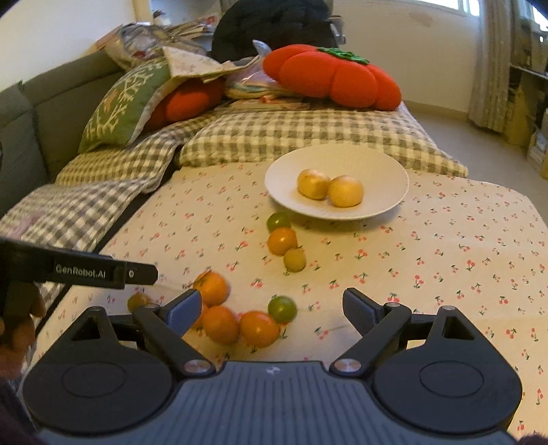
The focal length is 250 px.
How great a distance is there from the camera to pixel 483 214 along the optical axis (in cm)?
31.2

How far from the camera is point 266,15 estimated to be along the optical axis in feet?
3.022

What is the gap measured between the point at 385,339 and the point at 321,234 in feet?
0.863

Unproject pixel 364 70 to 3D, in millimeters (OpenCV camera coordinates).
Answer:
(209, -370, 467)

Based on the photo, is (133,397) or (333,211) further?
(333,211)

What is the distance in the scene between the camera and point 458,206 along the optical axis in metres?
0.337

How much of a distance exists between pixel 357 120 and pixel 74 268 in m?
0.514

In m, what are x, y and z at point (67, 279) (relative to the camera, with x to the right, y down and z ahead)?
(-0.120, 0.027, 0.112)

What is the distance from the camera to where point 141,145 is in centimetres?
51.9

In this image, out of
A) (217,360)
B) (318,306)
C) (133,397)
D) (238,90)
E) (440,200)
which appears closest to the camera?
(133,397)

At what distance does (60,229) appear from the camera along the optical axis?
32.9 centimetres

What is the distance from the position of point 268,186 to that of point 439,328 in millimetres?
305

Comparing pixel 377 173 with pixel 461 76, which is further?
pixel 461 76

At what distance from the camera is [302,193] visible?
1.190 ft

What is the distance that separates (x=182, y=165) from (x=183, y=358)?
54.7cm

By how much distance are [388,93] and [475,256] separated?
425 millimetres

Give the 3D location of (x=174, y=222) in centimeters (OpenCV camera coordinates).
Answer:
(-16.0, -1.7, 39.4)

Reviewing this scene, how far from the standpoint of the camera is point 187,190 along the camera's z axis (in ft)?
1.515

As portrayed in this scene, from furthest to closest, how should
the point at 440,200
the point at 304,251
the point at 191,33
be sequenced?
the point at 191,33, the point at 440,200, the point at 304,251

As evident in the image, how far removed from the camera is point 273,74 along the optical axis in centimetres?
53.8

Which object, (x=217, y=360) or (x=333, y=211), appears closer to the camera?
(x=217, y=360)

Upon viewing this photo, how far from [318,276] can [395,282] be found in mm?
88

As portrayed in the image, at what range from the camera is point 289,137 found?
18.48 inches
